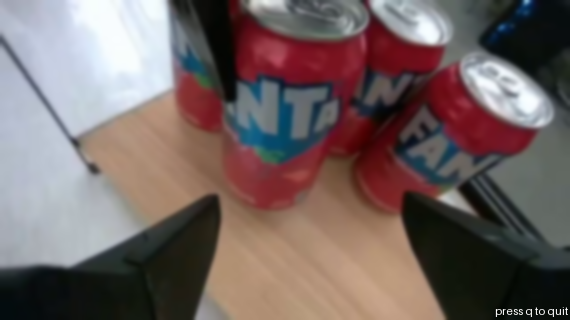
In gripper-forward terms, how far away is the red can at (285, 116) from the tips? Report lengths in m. around 0.030m
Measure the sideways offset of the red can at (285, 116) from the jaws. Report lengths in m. left 0.009m
